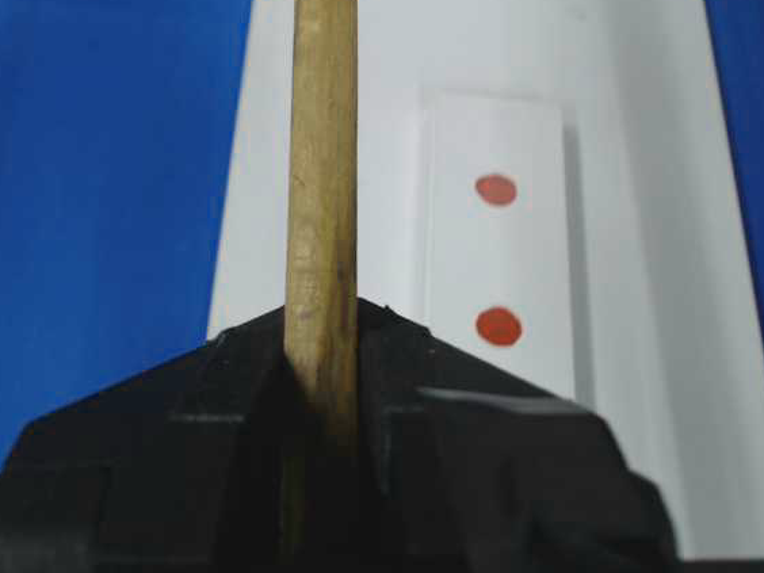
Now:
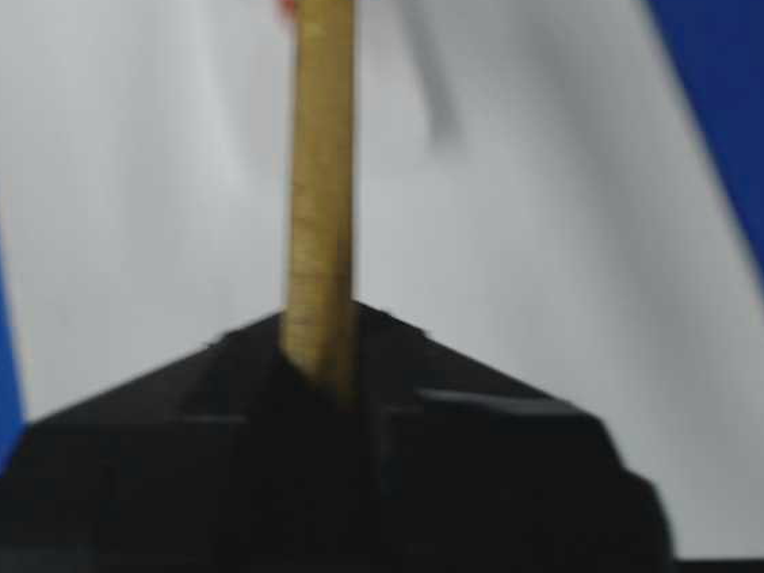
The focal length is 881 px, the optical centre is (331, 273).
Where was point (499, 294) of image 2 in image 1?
out of view
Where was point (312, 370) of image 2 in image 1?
moved
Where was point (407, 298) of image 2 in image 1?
out of view
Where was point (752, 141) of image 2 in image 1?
out of view
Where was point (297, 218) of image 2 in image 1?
moved
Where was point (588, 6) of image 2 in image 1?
out of view
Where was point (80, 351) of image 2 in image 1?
out of view
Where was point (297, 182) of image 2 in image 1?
moved
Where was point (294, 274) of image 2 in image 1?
moved
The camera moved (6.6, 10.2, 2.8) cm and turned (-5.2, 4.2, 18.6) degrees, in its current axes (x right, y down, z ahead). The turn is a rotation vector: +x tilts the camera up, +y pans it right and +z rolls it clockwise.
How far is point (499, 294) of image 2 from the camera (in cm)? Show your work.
Match in image 1: out of view, so can't triangulate
Depth by eye ≈ 28.4 cm
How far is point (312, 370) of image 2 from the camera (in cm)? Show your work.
Match in image 1: it moved, so can't triangulate
Depth by eye ≈ 11.9 cm
